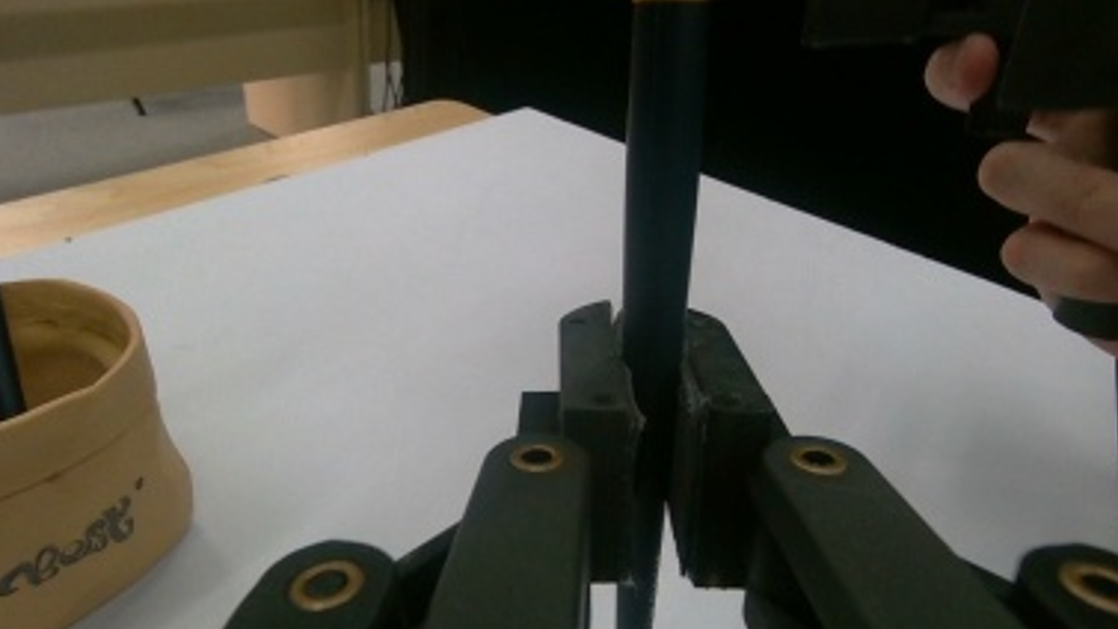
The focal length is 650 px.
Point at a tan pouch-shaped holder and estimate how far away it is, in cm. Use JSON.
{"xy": [66, 491], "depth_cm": 16.3}
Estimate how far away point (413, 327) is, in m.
0.324
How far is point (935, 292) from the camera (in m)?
0.435
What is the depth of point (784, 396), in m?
0.325
